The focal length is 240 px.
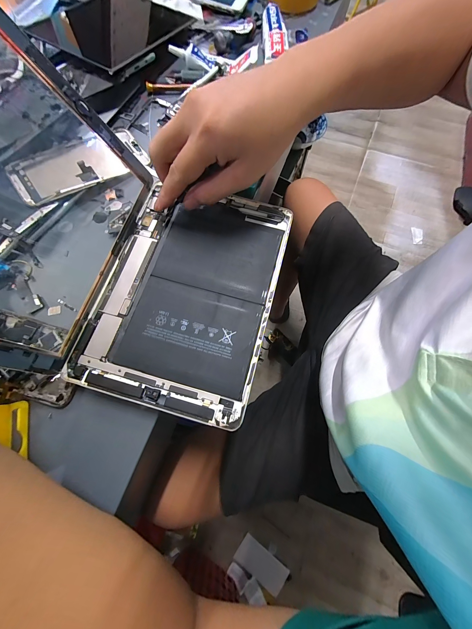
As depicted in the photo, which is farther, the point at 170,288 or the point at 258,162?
the point at 170,288

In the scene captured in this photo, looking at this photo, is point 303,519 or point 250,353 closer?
point 250,353

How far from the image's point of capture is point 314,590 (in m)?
0.72

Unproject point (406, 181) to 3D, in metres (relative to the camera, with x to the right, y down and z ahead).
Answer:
(0.874, -0.682, 1.210)

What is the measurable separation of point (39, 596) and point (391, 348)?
376mm

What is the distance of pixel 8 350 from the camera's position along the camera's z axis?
18.0 centimetres

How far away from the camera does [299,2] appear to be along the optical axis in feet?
1.44

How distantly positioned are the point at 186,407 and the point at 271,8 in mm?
602

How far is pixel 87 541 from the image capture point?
6.19 inches

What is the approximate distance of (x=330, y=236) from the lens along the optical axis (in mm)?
548

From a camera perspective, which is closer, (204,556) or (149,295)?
(149,295)

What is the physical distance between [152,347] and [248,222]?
17.0 centimetres

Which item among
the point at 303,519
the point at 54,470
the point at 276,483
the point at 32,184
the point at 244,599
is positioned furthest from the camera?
the point at 303,519

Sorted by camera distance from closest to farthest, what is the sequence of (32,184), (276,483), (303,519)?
(32,184), (276,483), (303,519)

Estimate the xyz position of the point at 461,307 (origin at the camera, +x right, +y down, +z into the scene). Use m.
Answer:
(0.203, -0.007, 0.212)

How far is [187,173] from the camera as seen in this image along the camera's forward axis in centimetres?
21.3

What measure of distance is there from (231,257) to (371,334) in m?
0.24

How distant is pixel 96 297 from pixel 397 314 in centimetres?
36.2

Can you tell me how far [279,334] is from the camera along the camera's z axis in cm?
97.6

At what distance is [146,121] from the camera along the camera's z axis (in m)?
0.34

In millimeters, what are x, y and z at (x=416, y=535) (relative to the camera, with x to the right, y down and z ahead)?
(115, 141, 151)

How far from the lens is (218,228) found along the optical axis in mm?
265

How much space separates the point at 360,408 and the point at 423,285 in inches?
6.49
